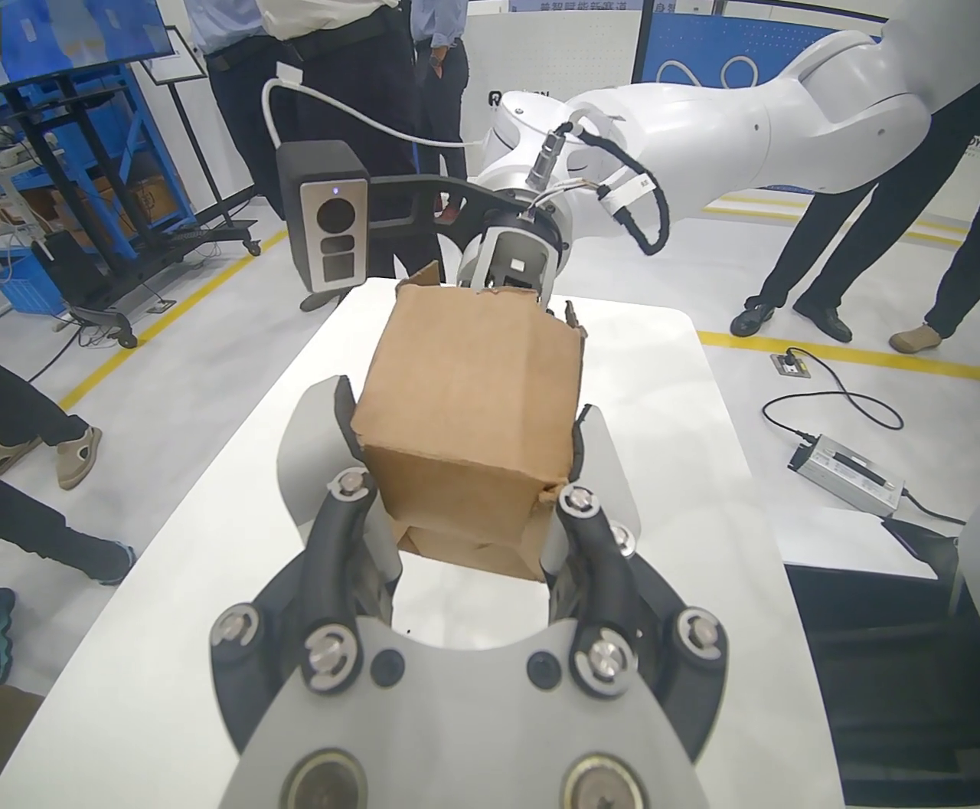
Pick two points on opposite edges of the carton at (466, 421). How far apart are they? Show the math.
Real span ≈ 6.6 cm
Edges: (359, 398), (572, 444)
Apparent span = √((572 - 359)² + (444 - 398)²) = 218 px
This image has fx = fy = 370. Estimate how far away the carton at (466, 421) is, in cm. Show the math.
Depth = focal length · real span / apparent span = 370 · 6.6 / 218 = 11.2 cm
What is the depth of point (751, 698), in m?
0.26
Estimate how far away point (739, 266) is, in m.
1.92
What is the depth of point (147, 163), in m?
2.22
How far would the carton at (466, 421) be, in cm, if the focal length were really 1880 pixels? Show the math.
Depth = focal length · real span / apparent span = 1880 · 6.6 / 218 = 56.9 cm
